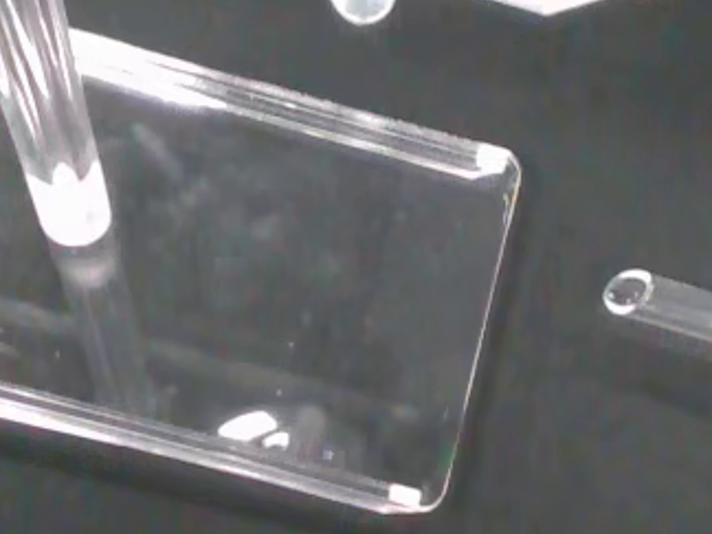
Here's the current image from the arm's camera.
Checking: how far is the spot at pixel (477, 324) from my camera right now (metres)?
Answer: 0.323 metres
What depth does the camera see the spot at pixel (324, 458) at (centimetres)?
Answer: 30.5 centimetres
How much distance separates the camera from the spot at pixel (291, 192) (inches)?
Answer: 13.1 inches
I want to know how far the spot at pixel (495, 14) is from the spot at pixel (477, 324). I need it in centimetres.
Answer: 9.1 centimetres
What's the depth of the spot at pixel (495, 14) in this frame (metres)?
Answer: 0.363 metres
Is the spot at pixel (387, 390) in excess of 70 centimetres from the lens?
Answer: no
